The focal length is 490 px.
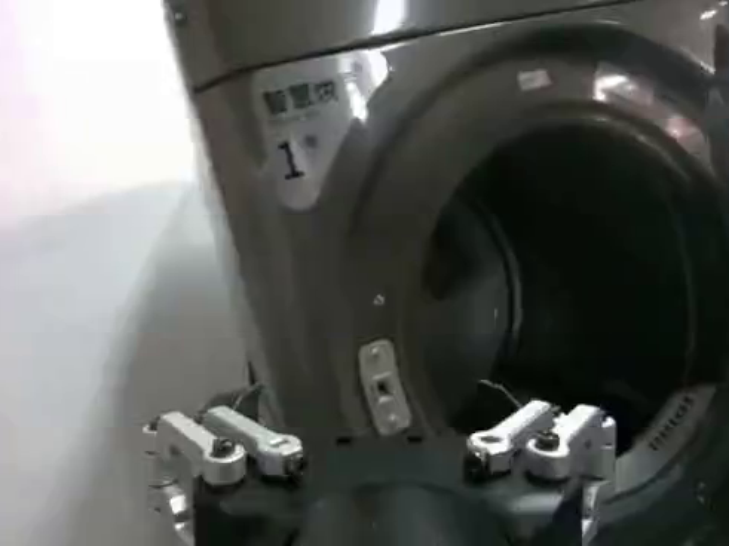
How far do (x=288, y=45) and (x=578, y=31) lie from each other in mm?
275

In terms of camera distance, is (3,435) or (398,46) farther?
(3,435)

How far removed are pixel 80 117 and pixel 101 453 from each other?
0.775m

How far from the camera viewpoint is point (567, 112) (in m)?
0.476

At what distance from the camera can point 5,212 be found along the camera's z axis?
1057 mm

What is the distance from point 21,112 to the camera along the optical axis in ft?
3.484

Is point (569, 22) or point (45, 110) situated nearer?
point (569, 22)

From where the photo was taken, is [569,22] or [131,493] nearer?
[569,22]

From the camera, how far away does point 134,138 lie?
111.7 centimetres

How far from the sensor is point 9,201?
3.475 feet

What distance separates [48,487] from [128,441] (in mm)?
199

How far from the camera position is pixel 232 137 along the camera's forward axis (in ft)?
1.353

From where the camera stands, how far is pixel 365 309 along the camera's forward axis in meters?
0.420

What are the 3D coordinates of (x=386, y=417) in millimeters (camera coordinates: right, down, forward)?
(19, 123, 418)

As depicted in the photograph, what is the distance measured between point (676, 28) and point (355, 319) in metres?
0.417

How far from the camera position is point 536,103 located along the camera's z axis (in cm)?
46.8

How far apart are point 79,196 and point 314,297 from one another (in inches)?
36.65

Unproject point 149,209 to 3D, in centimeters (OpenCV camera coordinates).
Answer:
(-50.5, -14.8, 112.6)

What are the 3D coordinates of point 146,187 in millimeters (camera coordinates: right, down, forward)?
(-511, -200, 1124)

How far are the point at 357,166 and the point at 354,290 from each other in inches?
4.14

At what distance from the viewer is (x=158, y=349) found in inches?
44.67
